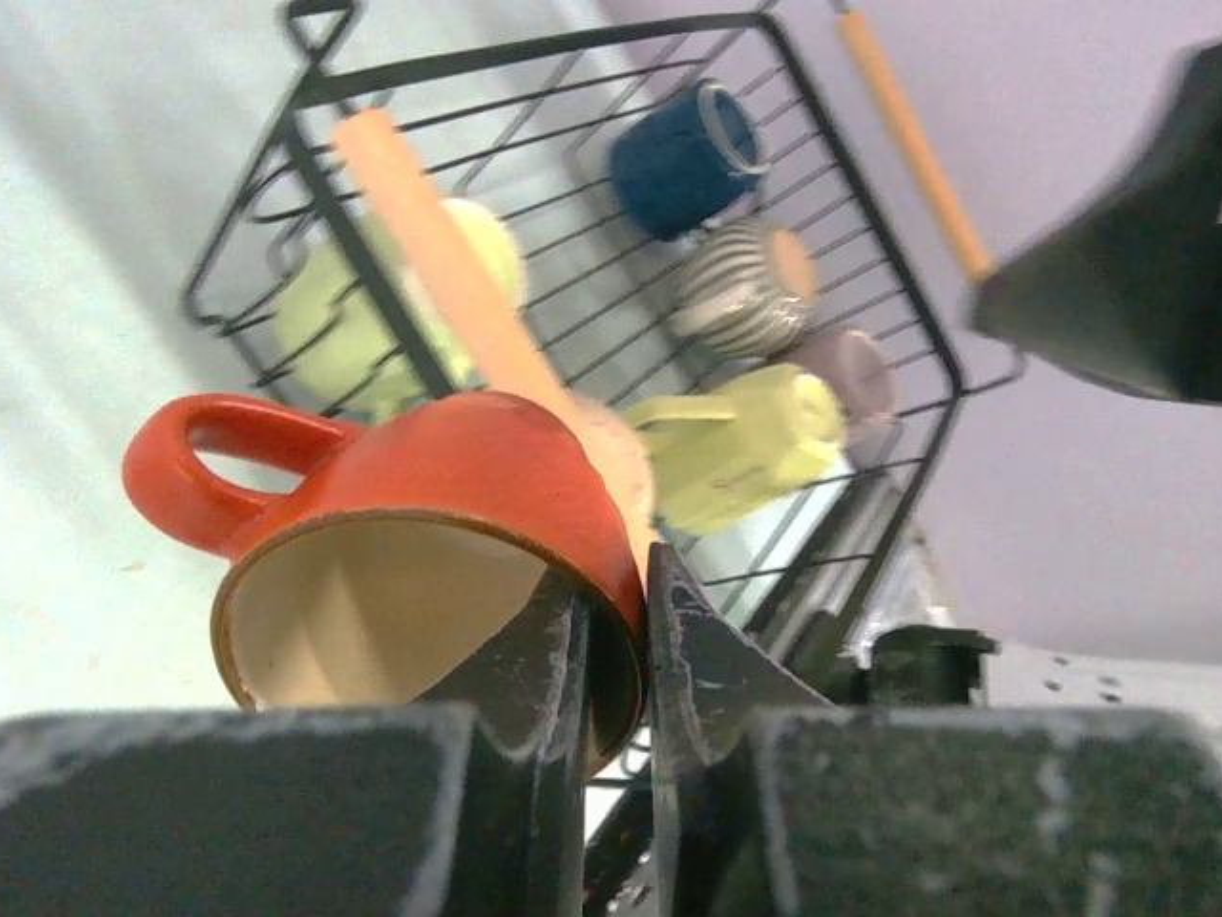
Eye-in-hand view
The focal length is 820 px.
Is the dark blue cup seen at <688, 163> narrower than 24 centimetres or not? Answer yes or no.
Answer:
yes
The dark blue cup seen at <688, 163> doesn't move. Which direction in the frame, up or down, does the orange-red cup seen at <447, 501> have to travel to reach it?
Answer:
up
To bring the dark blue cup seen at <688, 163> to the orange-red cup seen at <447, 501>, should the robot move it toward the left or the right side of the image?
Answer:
left
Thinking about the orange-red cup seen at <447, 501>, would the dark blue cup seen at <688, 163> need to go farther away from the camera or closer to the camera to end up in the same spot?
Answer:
closer
